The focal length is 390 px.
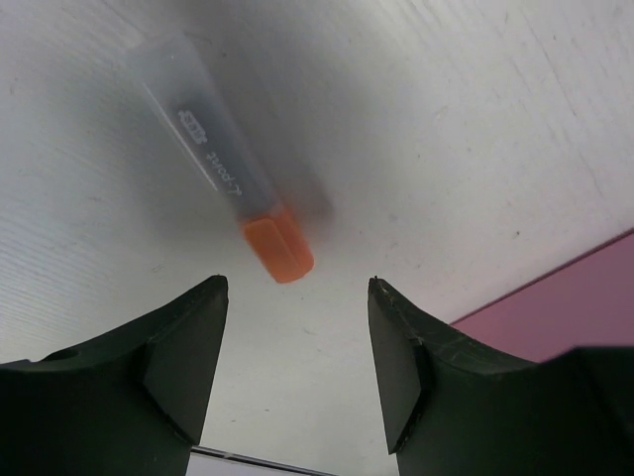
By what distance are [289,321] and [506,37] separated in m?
0.18

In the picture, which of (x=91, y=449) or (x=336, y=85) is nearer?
(x=91, y=449)

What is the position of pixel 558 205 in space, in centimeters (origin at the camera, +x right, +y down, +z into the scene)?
(12.3, -1.8, 19.0)

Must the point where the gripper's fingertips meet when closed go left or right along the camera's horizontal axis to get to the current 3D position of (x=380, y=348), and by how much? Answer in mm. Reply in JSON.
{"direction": "right", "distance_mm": 27}

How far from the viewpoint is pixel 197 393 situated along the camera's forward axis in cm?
11.4

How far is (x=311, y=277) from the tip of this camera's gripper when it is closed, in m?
0.06

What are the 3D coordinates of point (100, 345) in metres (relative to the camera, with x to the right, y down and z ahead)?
(-0.044, 0.022, 0.082)

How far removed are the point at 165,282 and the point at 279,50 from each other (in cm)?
13.3

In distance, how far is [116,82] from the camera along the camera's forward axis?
0.13 m

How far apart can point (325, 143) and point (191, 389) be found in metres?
0.10

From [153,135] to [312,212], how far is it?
7.5cm

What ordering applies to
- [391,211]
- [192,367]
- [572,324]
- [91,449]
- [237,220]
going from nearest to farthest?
[91,449] → [192,367] → [237,220] → [391,211] → [572,324]

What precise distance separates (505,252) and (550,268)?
36mm

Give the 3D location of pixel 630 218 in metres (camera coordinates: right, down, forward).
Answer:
(0.168, -0.012, 0.201)

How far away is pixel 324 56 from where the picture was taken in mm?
133

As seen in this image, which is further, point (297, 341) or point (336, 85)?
point (297, 341)

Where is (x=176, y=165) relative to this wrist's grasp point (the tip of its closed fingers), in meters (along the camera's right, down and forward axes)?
(-0.049, -0.048, 0.009)

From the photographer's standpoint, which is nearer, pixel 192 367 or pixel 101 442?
pixel 101 442

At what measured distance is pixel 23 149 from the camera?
14.8cm

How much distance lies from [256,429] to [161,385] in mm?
304

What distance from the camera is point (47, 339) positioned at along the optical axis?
0.23m

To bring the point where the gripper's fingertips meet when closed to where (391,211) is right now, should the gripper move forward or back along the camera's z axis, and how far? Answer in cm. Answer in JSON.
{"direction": "forward", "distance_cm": 3.5}

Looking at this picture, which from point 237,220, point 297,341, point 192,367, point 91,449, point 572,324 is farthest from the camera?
point 297,341

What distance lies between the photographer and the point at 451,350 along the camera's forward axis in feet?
0.25

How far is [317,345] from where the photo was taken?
0.861ft

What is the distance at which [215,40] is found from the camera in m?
0.13

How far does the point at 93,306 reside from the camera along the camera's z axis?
216mm
